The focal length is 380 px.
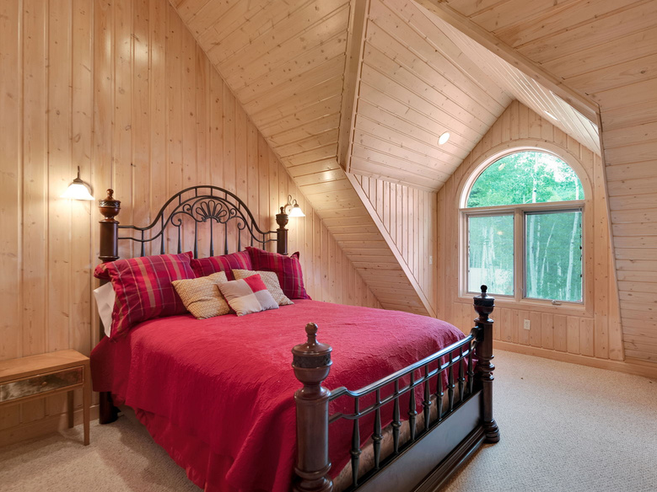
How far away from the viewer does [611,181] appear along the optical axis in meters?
2.39

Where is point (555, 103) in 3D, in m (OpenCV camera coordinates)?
(1.65, -1.04, 2.65)

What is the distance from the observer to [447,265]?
182 inches

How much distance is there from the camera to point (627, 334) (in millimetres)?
3225

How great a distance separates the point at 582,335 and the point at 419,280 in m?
1.72

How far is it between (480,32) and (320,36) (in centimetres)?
124

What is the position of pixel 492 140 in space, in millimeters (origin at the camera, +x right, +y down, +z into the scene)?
(1838, -1183, 4147)

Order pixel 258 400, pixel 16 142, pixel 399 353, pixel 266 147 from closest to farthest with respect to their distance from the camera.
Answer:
pixel 258 400
pixel 399 353
pixel 16 142
pixel 266 147

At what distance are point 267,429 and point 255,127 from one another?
3051 millimetres

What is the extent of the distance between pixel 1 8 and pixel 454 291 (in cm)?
455

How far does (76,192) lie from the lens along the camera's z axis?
2.60 meters

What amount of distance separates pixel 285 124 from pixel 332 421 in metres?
2.78

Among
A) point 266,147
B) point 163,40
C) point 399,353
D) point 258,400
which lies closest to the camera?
point 258,400

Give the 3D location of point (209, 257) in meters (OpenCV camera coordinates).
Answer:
(-0.96, 0.09, 3.25)

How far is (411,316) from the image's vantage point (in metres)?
2.46

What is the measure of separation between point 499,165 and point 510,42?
251 centimetres

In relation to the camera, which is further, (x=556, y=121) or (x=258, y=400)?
(x=556, y=121)

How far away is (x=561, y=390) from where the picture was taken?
9.87 ft

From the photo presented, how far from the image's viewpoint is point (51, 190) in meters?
2.64

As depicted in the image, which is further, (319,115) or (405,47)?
(319,115)

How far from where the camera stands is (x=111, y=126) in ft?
9.52

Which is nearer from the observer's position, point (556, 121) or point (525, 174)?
point (556, 121)

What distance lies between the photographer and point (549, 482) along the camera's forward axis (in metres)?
1.88
